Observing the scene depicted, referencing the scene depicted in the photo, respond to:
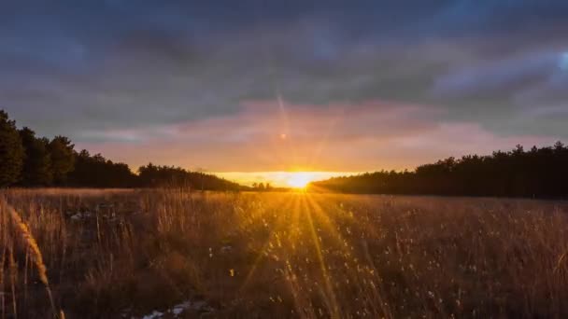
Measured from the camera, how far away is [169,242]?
286 inches

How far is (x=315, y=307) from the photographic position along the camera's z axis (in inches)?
164

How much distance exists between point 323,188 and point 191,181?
23.9 m

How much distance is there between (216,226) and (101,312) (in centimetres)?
398

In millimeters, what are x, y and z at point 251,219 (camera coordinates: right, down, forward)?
(-740, 1384, 9109)

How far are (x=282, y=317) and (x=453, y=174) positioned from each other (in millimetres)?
29333

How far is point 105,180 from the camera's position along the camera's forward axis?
59125 millimetres

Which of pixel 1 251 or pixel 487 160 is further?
pixel 487 160

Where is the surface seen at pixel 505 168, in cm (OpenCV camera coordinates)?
(1552, 62, 2775)

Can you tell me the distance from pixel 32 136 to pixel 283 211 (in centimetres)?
4895

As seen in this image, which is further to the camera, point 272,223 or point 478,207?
point 478,207

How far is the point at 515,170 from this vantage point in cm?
2692

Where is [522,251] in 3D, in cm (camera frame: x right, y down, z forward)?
(316, 122, 525)

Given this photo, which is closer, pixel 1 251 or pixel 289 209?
pixel 1 251

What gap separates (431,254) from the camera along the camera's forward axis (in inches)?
229

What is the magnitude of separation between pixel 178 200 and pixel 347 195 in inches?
598

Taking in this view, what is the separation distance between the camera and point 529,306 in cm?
385

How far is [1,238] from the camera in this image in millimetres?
7137

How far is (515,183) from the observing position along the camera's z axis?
2497 centimetres

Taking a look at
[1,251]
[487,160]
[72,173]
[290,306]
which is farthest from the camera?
[72,173]

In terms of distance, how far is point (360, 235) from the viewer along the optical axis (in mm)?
7453

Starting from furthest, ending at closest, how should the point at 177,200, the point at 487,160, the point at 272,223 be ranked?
the point at 487,160
the point at 177,200
the point at 272,223

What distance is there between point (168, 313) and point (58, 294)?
1.75 metres
